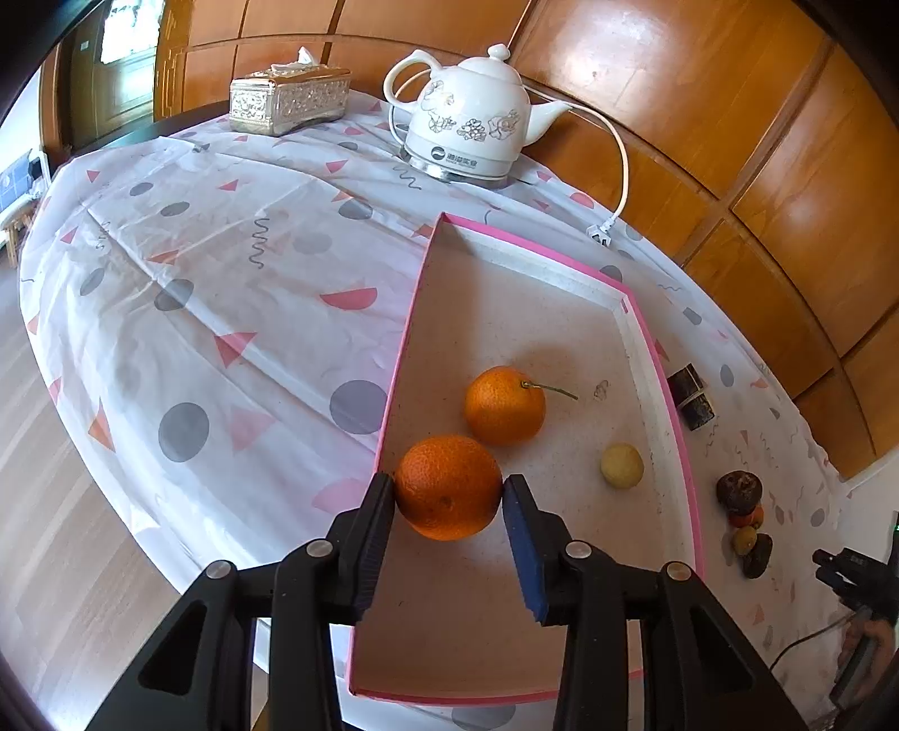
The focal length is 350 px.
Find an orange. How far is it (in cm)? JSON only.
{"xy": [448, 481], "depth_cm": 10.9}
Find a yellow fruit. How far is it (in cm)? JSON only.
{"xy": [622, 463], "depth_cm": 18.0}
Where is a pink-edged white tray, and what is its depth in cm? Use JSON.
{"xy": [448, 630], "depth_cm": 12.5}
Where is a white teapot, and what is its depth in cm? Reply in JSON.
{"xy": [472, 120], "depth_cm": 30.7}
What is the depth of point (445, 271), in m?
0.252
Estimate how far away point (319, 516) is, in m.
0.139
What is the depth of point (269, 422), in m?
0.153
